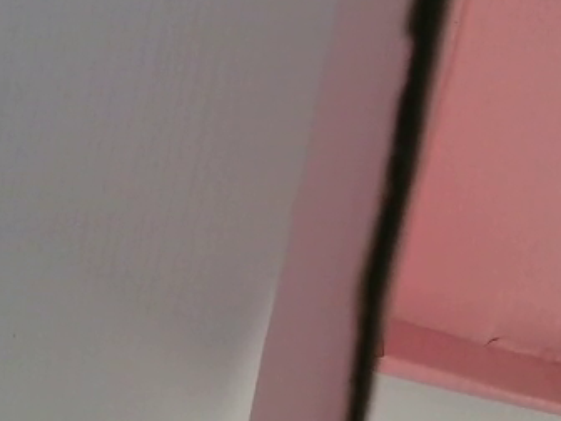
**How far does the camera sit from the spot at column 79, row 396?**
The spot at column 79, row 396 sits about 22.1 centimeters away.

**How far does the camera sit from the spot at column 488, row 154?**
The spot at column 488, row 154 sits about 19.3 centimeters away.

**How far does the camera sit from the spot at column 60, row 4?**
The spot at column 60, row 4 sits about 21.5 centimeters away.

